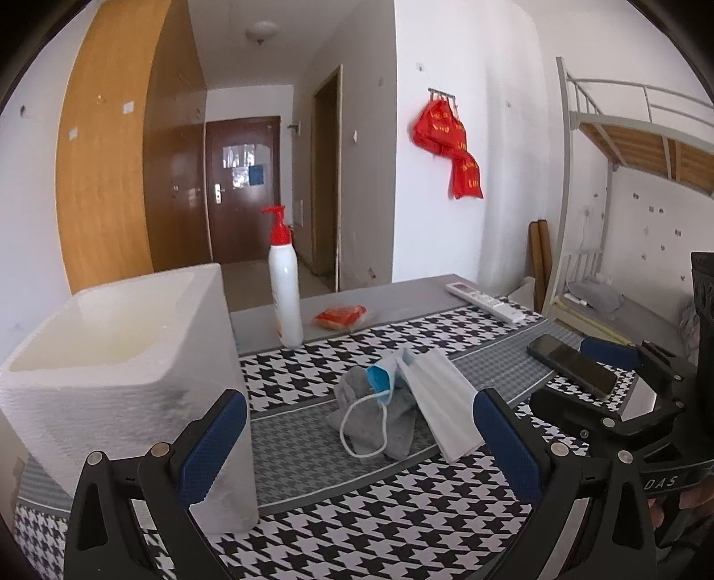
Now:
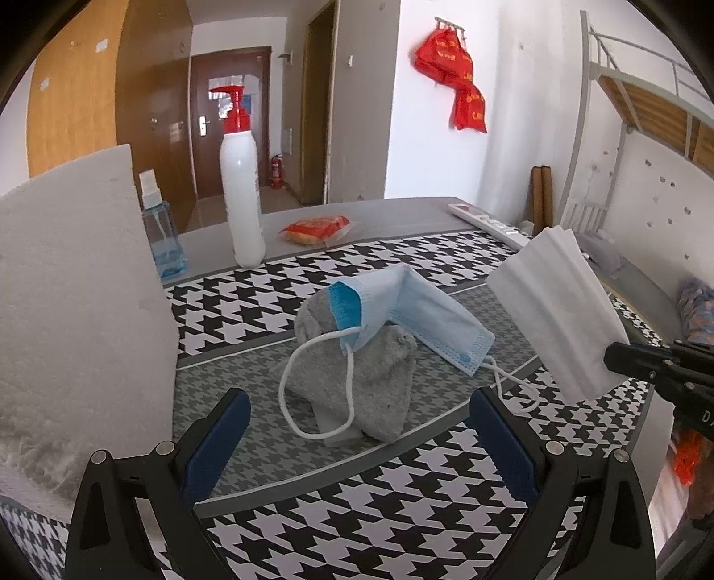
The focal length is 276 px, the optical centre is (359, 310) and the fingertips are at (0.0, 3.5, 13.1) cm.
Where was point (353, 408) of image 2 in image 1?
[386, 439]
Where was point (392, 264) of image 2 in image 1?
[401, 344]
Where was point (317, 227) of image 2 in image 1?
[342, 316]
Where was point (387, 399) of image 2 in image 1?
[398, 434]
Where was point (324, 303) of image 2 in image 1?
[355, 376]
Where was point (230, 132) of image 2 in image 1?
[278, 245]
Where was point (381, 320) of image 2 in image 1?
[393, 386]
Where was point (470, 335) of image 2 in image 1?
[459, 393]
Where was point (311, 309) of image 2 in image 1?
[347, 381]
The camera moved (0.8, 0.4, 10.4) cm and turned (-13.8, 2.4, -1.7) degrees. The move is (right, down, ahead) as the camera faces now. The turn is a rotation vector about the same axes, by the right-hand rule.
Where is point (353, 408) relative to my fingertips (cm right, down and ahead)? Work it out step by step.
Match in image 1: (386, 439)
Lens distortion: too large to triangulate
Depth by eye ≈ 14.4 cm
Right of the camera ≈ -0.3 cm
Down from the camera ≈ 5.4 cm
Offset = (right, down, depth) - fingertips = (-0.3, 5.4, 14.4) - (0.0, 3.5, 13.1) = (-0.3, 1.9, 1.3) cm
Between the fingers? no
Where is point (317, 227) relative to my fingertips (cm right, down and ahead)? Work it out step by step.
Match in image 1: (342, 316)
Lens distortion: too large to triangulate
Depth by eye ≈ 32.0 cm
Right of the camera ≈ -5.1 cm
Down from the camera ≈ -10.0 cm
Offset = (right, down, depth) - fingertips = (-5.1, -10.0, 32.0) - (0.0, 3.5, 13.1) = (-5.1, -13.5, 18.9) cm
Between the fingers? no
